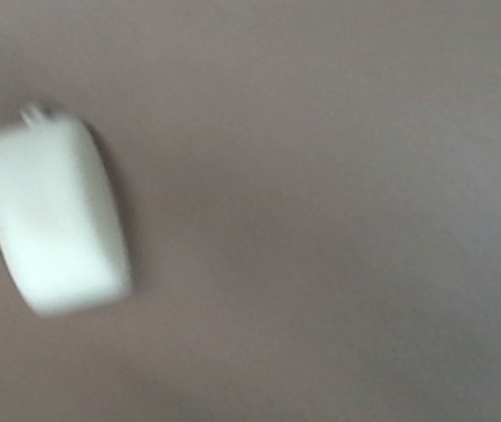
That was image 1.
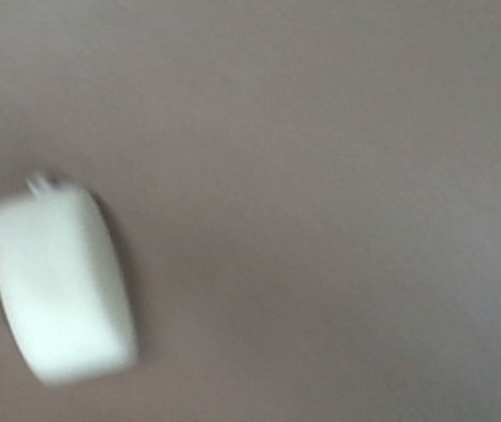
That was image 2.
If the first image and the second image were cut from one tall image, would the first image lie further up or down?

Down.

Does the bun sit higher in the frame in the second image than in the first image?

No.

